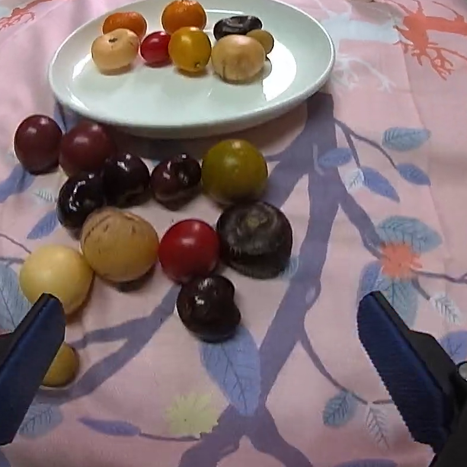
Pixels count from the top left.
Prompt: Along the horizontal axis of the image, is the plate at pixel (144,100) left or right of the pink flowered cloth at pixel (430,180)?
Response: Left

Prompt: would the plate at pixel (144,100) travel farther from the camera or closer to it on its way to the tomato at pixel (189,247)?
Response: Closer

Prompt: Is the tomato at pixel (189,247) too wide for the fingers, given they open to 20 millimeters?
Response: Yes

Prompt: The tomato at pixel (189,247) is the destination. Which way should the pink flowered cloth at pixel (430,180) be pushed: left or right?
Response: Left

